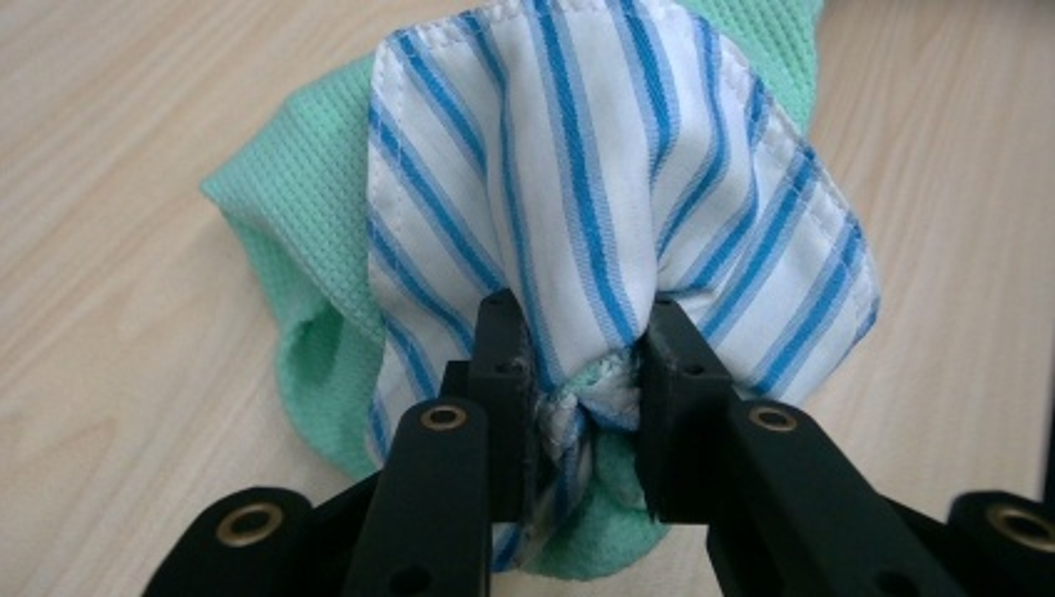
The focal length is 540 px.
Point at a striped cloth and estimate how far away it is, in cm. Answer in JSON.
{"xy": [598, 177], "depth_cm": 8.3}
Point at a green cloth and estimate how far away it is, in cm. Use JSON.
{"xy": [287, 190], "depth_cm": 11.0}
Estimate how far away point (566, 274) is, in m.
0.085
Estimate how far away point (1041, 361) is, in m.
0.168
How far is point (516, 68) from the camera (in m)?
0.089
